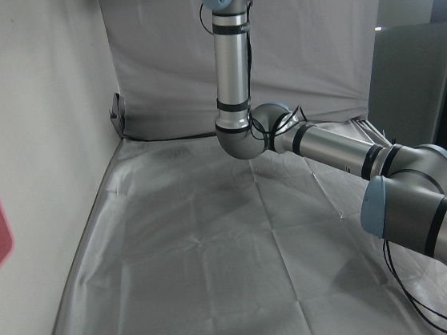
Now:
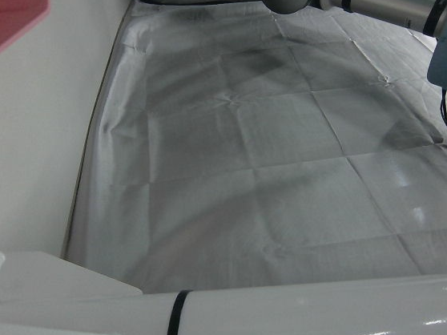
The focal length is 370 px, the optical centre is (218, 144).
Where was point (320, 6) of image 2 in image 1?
[276, 151]
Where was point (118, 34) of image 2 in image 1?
[104, 179]
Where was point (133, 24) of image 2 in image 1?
[118, 168]
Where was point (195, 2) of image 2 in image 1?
[177, 137]
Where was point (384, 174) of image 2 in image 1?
[332, 320]
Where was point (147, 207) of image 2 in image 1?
out of view
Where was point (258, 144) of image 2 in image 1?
[219, 290]
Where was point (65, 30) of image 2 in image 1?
[48, 203]
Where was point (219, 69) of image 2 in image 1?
[191, 208]
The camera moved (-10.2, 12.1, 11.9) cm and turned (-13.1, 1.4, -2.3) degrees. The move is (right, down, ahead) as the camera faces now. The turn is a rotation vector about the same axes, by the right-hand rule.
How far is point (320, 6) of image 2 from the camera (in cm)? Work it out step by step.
Match in image 1: (276, 151)
Lens distortion: small
Corrected for the turn = (276, 151) rotated by (13.1, -1.4, 2.3) degrees = (269, 68)
Shift in y = 68 − 6 = 62 px
Pixels from centre = 68 − 144 = -76 px
Depth = (focal length × move down − pixels from centre × move ahead) ÷ shift = (370 × 12.1 − (-76) × 11.9) ÷ 62 = (4477 − (-904.4)) ÷ 62 = 5381.4 ÷ 62 = 86.8 cm
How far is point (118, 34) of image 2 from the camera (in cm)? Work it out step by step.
Match in image 1: (104, 179)
Lens distortion: small
Corrected for the turn = (104, 179) rotated by (13.1, -1.4, 2.3) degrees = (94, 89)
Shift in y = 89 − 34 = 55 px
Pixels from centre = 89 − 144 = -55 px
Depth = (focal length × move down − pixels from centre × move ahead) ÷ shift = (370 × 12.1 − (-55) × 11.9) ÷ 55 = (4477 − (-654.5)) ÷ 55 = 5131.5 ÷ 55 = 93.3 cm
